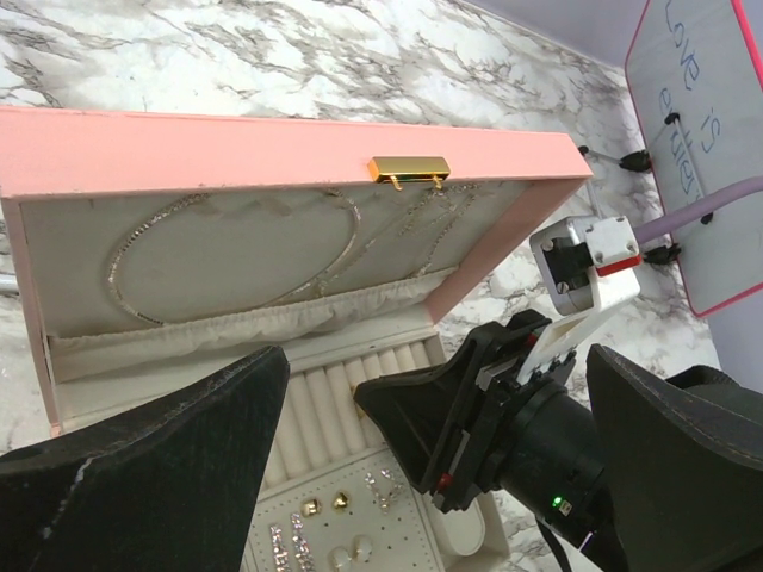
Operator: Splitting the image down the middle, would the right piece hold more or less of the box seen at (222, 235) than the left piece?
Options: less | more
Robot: less
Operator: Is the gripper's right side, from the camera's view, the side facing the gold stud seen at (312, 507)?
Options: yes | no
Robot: no
